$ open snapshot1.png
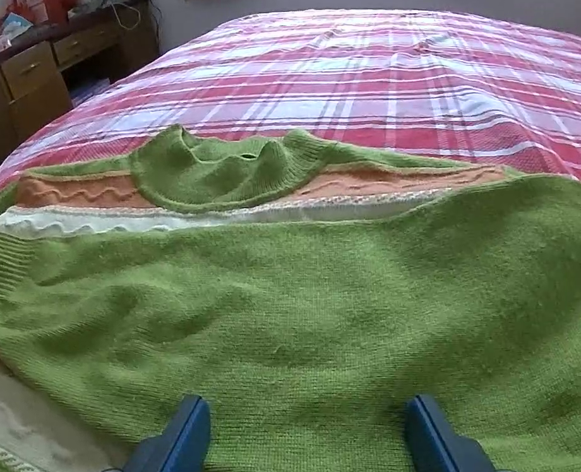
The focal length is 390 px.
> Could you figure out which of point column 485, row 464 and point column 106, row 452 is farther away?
point column 106, row 452
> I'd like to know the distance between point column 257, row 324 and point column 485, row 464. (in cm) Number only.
9.9
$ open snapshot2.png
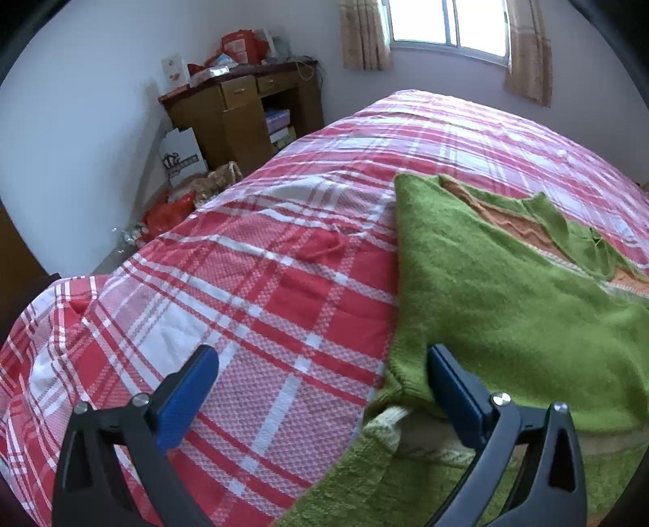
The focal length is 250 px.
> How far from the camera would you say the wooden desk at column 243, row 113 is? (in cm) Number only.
115.3
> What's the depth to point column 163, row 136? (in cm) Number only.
122.9
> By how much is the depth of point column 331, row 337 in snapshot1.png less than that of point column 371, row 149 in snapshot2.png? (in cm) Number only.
14.1
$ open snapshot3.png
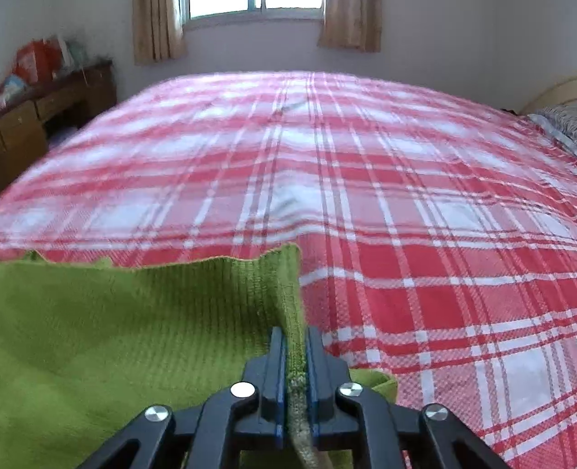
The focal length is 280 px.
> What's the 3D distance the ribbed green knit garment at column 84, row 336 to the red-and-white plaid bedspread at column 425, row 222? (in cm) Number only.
26.5
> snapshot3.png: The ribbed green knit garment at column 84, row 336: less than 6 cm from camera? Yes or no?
no
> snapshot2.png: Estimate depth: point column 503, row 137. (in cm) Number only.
36.6
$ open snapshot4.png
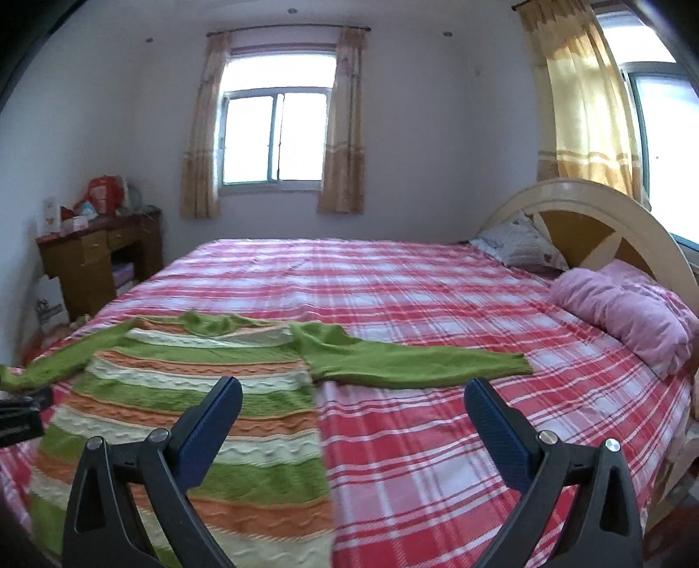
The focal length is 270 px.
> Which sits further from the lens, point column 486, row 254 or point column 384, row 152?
point column 384, row 152
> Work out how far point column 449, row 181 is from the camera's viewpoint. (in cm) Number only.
227.1
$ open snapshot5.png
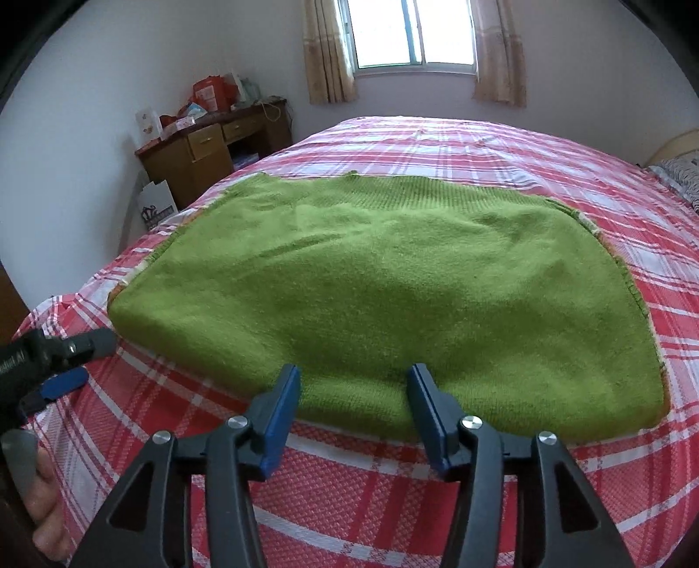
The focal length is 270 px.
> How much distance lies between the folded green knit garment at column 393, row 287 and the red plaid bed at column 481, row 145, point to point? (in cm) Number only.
55.1
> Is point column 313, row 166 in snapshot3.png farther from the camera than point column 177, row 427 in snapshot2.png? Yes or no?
yes
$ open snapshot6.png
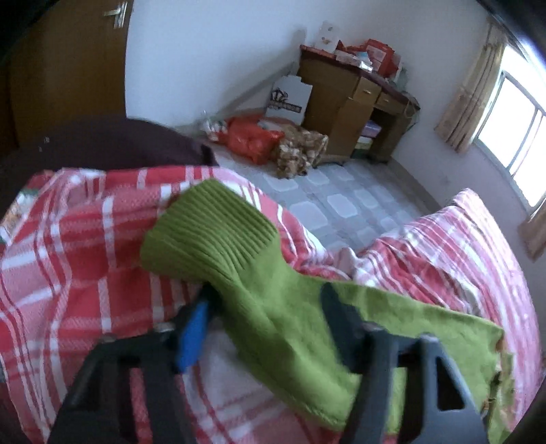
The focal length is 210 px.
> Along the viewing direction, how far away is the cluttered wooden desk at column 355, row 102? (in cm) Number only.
104.3
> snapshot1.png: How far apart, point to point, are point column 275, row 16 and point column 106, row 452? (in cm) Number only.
116.2
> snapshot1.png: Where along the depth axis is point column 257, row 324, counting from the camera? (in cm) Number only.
14.8
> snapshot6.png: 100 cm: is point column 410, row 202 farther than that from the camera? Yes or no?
yes
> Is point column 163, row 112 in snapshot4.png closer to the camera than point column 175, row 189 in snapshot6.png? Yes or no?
no
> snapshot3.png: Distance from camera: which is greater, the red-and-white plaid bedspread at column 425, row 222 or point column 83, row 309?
red-and-white plaid bedspread at column 425, row 222
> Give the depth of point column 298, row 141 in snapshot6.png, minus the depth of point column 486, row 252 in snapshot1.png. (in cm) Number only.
102.9
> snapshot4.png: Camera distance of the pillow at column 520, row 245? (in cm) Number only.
116.0
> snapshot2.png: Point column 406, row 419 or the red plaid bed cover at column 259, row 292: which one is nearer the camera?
point column 406, row 419
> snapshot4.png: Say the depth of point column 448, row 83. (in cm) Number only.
191.0
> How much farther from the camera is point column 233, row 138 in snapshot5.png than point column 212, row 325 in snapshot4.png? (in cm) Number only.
90.3
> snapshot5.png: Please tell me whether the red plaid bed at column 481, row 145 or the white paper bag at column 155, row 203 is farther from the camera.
white paper bag
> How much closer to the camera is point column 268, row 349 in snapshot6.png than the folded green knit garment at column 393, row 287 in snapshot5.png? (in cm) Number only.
6.2
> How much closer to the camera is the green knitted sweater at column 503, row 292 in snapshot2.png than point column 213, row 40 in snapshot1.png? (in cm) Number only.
68.3
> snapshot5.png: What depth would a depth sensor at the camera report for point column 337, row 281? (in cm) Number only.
15.9
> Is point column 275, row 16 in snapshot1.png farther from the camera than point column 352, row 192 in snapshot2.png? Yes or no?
yes
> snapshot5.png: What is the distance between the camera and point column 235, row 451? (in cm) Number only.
6.2
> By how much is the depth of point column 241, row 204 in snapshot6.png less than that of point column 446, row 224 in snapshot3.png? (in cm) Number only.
9.4
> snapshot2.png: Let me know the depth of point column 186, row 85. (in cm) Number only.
95.2
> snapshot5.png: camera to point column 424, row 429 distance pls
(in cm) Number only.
8.4
